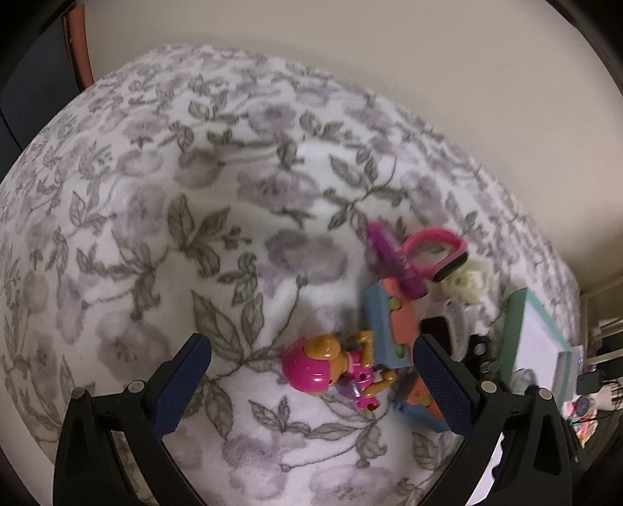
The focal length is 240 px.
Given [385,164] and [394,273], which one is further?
[385,164]

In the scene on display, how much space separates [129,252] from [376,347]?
0.213 meters

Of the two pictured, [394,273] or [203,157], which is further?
[203,157]

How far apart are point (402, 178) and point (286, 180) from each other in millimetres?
135

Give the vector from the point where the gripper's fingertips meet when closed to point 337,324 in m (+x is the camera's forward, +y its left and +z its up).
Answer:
(0.049, -0.020, -0.008)

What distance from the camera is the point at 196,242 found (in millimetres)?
178

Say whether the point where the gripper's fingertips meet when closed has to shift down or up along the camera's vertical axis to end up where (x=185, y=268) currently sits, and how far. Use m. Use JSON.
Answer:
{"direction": "up", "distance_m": 0.034}

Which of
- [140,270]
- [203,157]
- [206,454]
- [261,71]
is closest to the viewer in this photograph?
[206,454]

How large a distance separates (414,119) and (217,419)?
0.456m

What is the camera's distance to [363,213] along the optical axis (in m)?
0.220

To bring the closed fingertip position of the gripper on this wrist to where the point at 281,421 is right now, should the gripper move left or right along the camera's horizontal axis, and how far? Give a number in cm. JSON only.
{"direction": "left", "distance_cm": 2.1}

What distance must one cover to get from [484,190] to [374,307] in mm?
295

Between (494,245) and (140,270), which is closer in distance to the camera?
(140,270)

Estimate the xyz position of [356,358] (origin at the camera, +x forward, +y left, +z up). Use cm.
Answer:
(15.2, -3.1, -6.1)

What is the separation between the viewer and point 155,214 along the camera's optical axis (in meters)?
0.177

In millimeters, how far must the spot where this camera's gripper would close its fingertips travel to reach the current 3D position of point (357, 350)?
49

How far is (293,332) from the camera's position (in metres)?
0.172

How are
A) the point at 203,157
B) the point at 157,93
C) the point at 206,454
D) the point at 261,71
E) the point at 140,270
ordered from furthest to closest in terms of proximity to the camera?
the point at 261,71 > the point at 157,93 > the point at 203,157 > the point at 140,270 > the point at 206,454

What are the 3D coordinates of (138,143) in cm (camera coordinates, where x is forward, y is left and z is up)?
(20.1, 20.6, 14.9)

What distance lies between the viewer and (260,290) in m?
0.177

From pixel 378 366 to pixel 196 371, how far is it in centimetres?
12.1

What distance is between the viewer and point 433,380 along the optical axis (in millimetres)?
86

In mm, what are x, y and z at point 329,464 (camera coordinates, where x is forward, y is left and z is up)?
(139, -15, -153)

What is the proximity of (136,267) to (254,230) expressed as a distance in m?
0.107

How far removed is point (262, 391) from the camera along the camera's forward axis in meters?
0.152

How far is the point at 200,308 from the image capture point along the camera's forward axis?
16.3cm

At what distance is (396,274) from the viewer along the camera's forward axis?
7.04 inches
